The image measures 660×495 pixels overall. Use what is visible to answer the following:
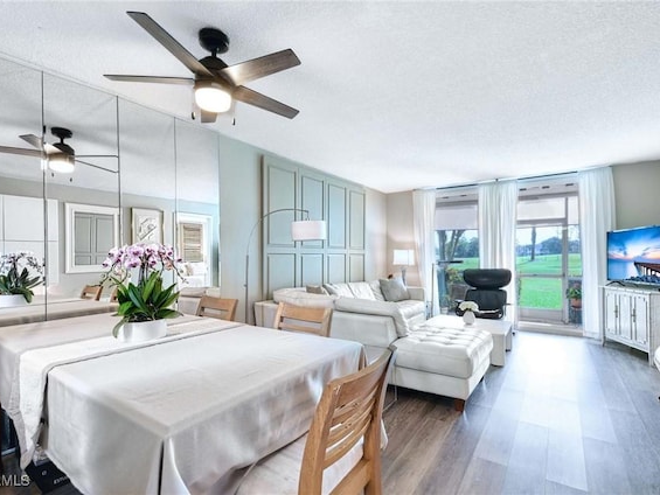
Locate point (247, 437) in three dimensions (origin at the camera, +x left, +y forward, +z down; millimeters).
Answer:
(255, 972, 582)

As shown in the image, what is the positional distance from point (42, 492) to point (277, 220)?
304 centimetres

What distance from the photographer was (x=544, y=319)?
5382 millimetres

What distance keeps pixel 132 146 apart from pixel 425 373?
3.07 m

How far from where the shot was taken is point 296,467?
1.08 m

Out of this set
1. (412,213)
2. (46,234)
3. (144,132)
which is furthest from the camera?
(412,213)

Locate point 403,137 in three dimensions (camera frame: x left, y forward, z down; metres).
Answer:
(-0.80, 3.52, -1.21)

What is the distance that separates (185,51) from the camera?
4.91 ft

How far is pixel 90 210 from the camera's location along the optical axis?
2.31 metres

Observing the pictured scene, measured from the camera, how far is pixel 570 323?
5.19 meters

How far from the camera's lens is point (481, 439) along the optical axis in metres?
2.15

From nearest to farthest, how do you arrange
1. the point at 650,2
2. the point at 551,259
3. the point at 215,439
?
the point at 215,439
the point at 650,2
the point at 551,259

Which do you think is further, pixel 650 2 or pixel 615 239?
pixel 615 239

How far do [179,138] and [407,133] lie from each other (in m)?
2.29

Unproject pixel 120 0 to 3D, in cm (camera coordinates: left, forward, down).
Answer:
(104, 156, -122)

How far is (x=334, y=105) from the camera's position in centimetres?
274

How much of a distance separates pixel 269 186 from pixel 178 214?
132cm

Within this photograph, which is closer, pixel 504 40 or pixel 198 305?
pixel 504 40

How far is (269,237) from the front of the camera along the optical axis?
395 cm

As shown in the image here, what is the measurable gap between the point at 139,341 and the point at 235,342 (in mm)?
450

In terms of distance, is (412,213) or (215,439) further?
(412,213)

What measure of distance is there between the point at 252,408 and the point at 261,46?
6.44ft

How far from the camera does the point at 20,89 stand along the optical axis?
2051mm
